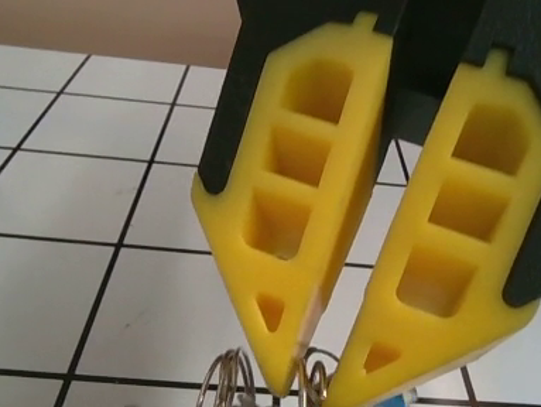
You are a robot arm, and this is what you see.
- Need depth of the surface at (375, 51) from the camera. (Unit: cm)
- Roughly 9.5 cm.
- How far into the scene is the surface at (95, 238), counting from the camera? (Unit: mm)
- Roughly 352 mm.
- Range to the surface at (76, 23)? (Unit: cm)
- Roughly 62.4 cm.
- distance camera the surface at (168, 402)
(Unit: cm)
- Roughly 26.0 cm.
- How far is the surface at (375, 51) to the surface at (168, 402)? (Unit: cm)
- Roughly 21.4 cm.
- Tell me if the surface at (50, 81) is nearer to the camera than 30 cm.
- No.
